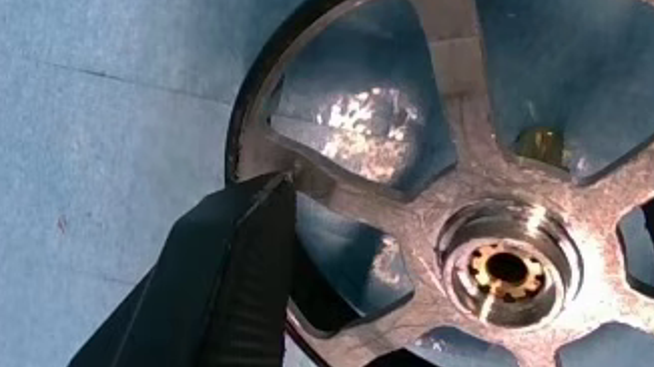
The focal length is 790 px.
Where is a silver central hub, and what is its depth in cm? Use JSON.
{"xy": [508, 259], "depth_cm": 10.6}
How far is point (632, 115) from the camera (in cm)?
11.6
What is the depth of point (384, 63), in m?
0.12
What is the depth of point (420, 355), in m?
0.13
